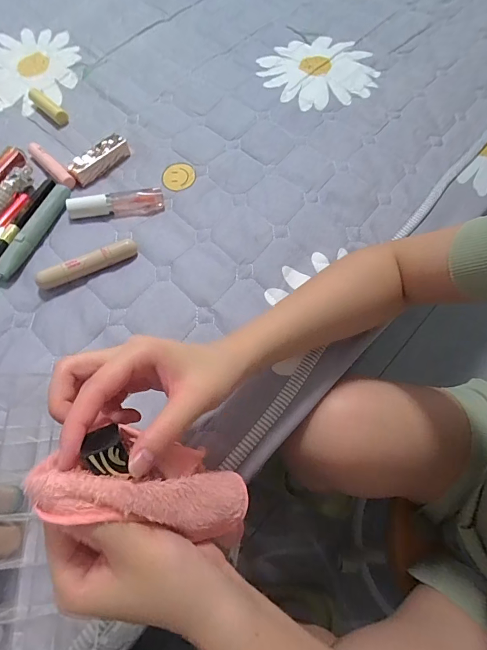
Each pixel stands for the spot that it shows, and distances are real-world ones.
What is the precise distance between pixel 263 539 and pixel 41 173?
27.80 inches

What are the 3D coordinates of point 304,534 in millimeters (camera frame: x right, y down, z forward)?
(117, 404, 727)

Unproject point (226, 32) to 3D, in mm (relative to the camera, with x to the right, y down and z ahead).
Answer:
(-27, -479, 615)

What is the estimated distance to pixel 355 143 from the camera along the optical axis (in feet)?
1.62

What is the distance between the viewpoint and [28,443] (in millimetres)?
311

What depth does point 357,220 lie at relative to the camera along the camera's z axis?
1.443ft

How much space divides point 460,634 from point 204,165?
22.29 inches

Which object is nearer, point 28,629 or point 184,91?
point 28,629

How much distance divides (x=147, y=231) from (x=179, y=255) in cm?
5.4

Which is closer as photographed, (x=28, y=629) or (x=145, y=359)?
(x=145, y=359)

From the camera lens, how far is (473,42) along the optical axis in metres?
0.59

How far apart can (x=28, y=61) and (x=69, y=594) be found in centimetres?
69.0

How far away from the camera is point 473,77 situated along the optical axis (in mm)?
554

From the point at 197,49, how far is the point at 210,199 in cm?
32.2

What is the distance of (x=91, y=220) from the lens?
42.6cm

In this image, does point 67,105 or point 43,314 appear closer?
point 43,314

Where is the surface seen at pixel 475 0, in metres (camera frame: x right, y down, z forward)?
(0.401, -0.561, 0.651)

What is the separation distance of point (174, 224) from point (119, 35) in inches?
16.25

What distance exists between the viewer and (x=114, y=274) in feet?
1.30

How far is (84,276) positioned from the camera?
39.1cm

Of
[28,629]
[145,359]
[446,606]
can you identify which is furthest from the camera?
[446,606]

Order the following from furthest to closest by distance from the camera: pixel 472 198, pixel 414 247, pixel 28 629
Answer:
pixel 472 198 → pixel 414 247 → pixel 28 629

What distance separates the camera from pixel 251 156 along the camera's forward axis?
0.49m
